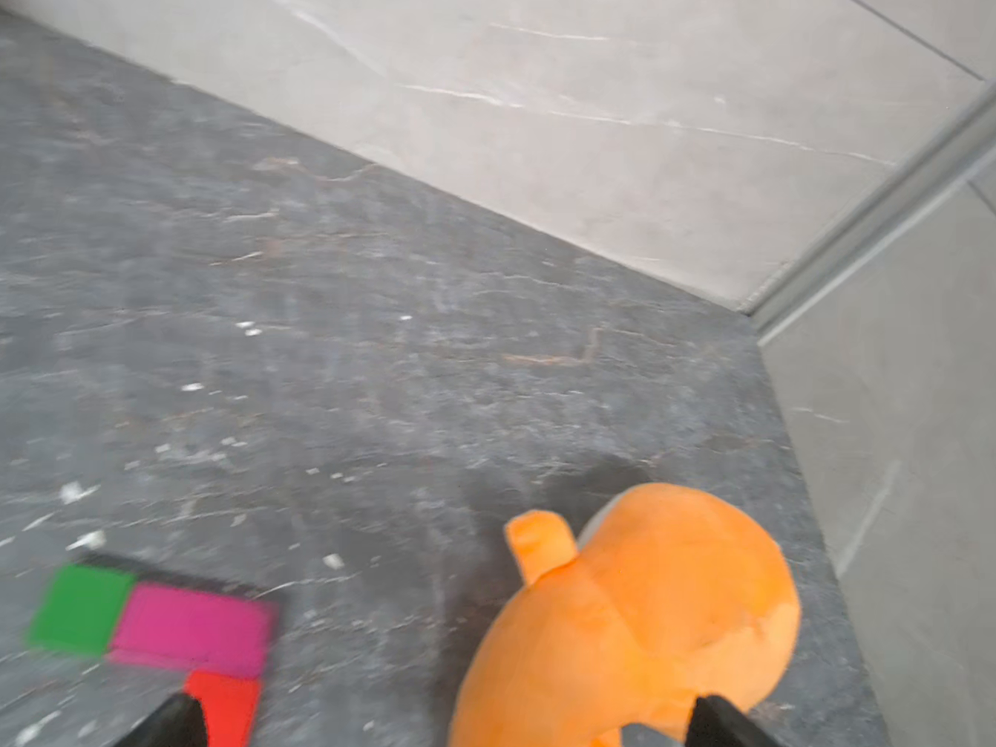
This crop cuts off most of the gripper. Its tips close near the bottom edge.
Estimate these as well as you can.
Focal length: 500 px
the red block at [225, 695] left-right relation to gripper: left
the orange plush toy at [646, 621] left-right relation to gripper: right
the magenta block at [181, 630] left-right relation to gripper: left
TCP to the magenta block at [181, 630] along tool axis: 9.5 cm
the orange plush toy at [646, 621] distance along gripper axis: 10.2 cm
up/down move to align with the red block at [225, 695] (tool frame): down by 9.5 cm
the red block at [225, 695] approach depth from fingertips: 7.6 cm
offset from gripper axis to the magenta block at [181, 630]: left by 12.2 cm, down by 8.1 cm
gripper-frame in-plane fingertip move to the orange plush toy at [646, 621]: right by 8.2 cm, down by 8.2 cm
